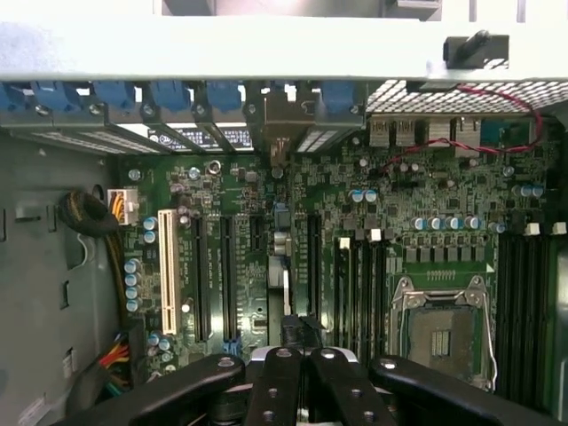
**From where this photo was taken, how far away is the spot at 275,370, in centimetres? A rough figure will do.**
10 cm

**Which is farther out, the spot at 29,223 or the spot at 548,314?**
The spot at 548,314

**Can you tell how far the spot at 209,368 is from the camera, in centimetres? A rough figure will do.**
10 cm

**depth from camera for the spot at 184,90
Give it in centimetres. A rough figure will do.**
13 cm

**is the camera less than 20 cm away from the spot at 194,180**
No

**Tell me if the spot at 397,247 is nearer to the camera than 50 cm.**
Yes

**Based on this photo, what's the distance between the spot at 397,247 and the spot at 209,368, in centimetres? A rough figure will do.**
19 cm

